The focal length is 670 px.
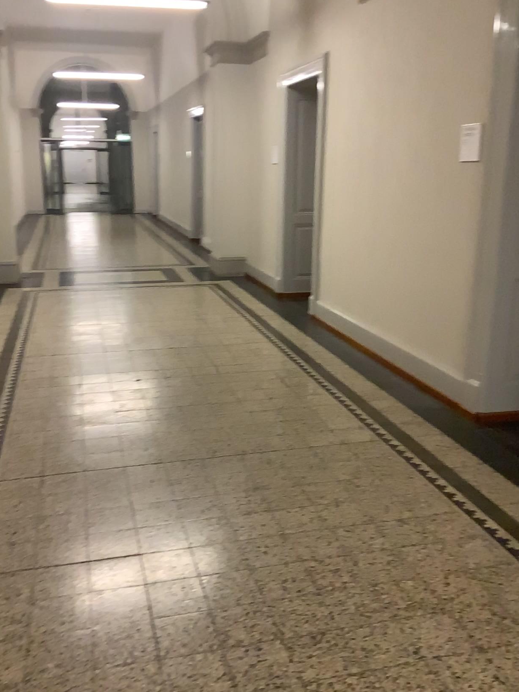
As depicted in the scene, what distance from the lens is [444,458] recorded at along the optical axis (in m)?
3.60

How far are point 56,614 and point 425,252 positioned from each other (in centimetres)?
337

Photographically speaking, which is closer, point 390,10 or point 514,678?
point 514,678

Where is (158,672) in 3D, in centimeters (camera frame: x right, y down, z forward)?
(-31, 99, 210)

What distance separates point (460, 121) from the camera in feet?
13.7

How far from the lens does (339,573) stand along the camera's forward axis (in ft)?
8.58

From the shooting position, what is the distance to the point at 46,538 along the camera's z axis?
279 cm

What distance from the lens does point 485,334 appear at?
13.1 feet

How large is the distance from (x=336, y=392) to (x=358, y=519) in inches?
66.5

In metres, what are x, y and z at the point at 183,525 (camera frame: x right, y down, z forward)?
(-0.33, 0.77, 2.92)

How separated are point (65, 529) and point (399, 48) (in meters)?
3.96

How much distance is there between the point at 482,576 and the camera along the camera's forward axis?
2608mm

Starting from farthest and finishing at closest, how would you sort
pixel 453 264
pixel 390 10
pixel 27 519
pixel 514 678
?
pixel 390 10 → pixel 453 264 → pixel 27 519 → pixel 514 678

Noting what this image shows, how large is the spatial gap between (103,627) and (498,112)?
3261 mm

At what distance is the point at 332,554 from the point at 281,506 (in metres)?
0.42

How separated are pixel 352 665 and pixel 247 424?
2.02 metres

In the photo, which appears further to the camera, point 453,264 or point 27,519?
point 453,264

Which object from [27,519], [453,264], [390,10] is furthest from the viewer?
[390,10]

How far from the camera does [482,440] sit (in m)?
3.85

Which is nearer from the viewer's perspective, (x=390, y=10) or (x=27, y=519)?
(x=27, y=519)

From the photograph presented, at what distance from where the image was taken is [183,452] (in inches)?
143

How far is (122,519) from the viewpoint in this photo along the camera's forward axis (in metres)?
2.95

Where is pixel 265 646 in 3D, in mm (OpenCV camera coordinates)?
(21, 964, 2215)
